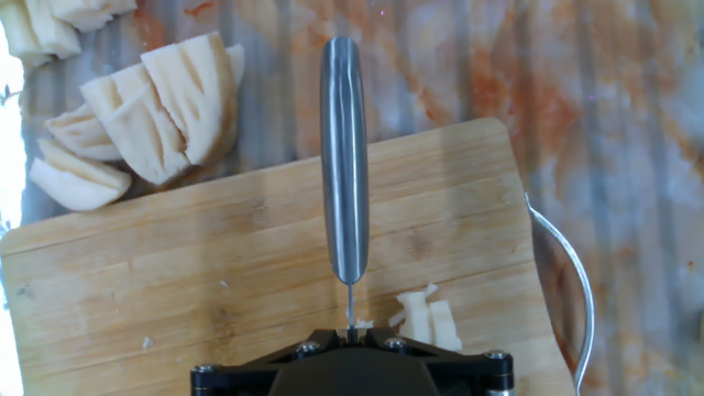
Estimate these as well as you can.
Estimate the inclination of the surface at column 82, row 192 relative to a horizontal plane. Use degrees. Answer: 3°
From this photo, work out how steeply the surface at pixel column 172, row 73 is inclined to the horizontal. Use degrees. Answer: 23°
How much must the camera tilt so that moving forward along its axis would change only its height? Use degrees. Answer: 7°
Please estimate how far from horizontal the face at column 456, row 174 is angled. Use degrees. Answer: 0°
